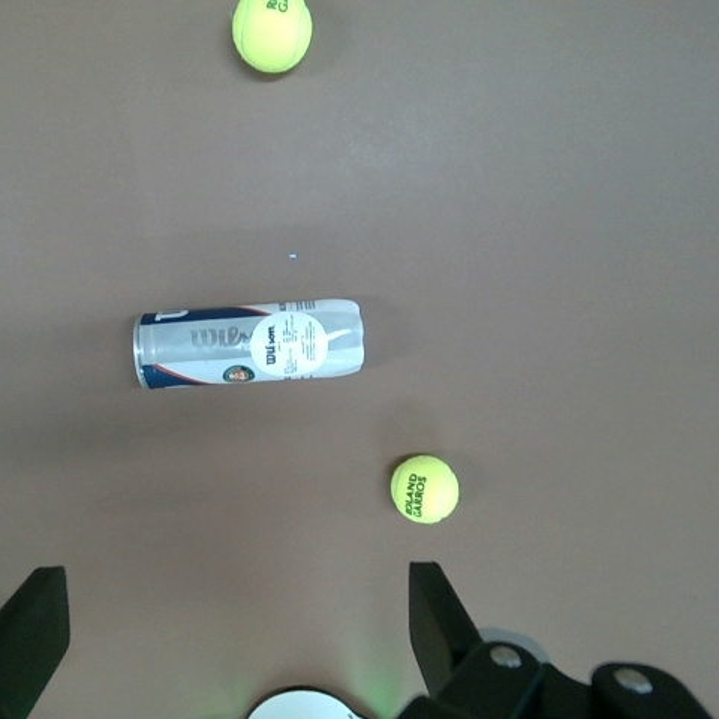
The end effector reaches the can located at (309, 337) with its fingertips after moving 4 cm to the right, 4 cm up and 37 cm forward.
